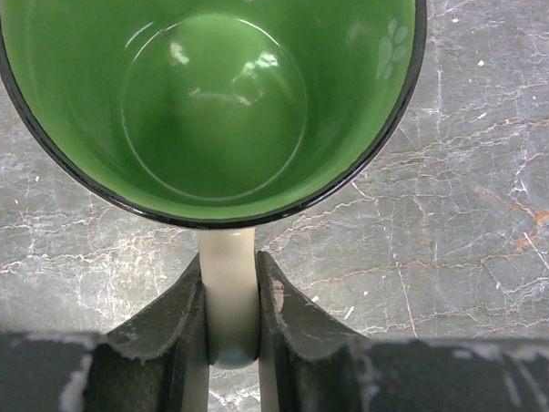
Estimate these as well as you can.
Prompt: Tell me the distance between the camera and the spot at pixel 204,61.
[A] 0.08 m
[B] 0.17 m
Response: B

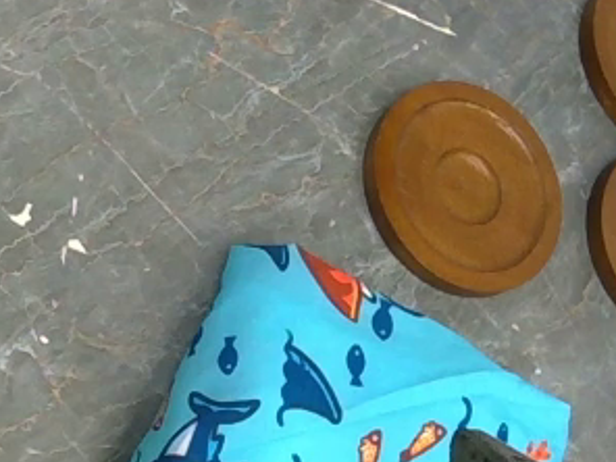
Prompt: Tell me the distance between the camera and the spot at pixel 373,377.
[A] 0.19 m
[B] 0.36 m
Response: B

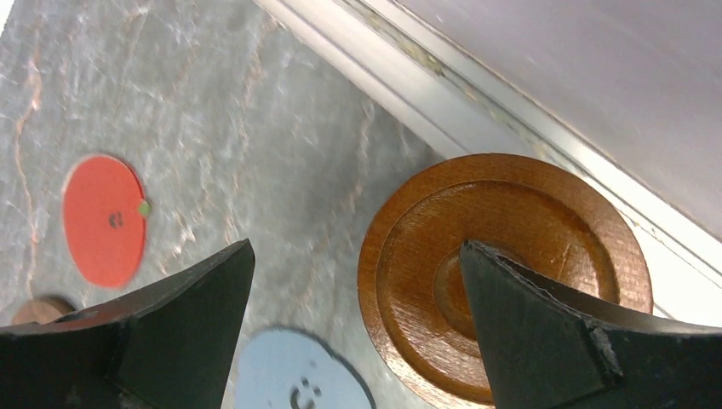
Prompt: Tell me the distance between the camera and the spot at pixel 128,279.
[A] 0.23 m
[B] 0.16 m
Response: A

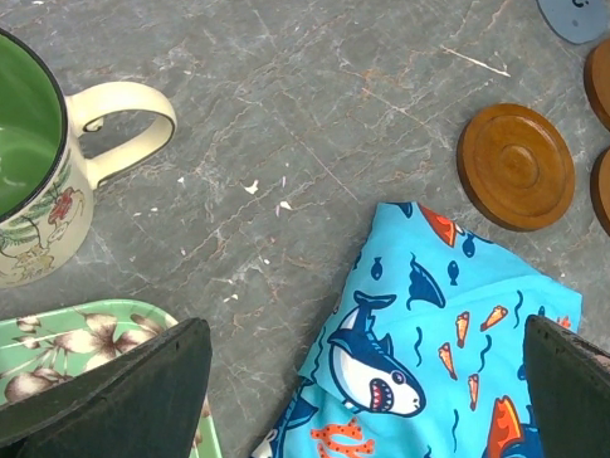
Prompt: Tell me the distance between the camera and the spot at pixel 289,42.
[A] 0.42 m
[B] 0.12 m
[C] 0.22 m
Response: A

